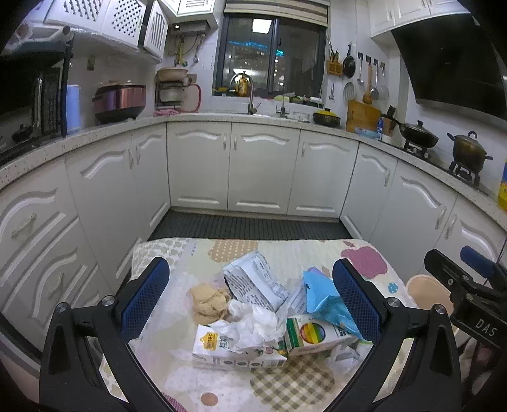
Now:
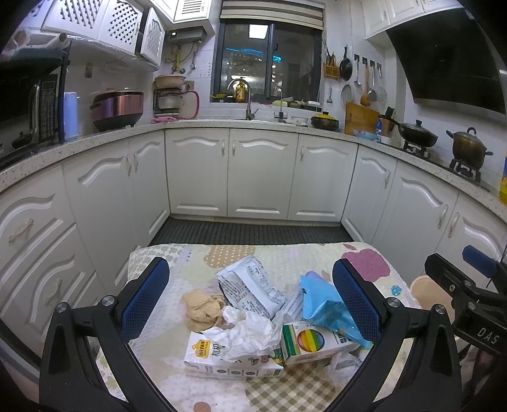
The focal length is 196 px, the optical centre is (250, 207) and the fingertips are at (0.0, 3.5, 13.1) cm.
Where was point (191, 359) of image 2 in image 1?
[200, 351]
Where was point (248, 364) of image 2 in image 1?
[254, 356]
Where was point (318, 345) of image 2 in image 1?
[320, 337]
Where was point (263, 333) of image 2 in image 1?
[269, 325]
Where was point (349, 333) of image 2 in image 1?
[348, 327]
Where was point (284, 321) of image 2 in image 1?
[288, 314]
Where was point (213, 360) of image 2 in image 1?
[221, 352]
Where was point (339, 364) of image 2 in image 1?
[339, 356]
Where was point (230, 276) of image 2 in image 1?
[236, 271]
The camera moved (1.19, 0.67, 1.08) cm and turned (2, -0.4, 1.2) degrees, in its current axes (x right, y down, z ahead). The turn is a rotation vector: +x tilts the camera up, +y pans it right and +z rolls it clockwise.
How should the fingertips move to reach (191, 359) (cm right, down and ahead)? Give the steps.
Same point in image 1: (200, 351)
Lens distortion: too large to triangulate
Depth ≈ 16.9 cm
Right of the camera ≈ -6.9 cm
Down from the camera ≈ 17.8 cm
From the fingertips = (right, down, depth) − fingertips = (-6.9, 17.8, 16.9) − (0.0, 3.5, 13.1) = (-6.9, 14.3, 3.8) cm
Between the fingers? no
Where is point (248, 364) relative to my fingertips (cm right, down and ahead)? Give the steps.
Same point in image 1: (254, 356)
Lens distortion: too large to triangulate
Depth ≈ 17.1 cm
Right of the camera ≈ -0.2 cm
Down from the camera ≈ 18.1 cm
From the fingertips = (right, down, depth) − fingertips = (-0.2, 18.1, 17.1) − (0.0, 3.5, 13.1) = (-0.2, 14.6, 4.0) cm
Between the fingers? no
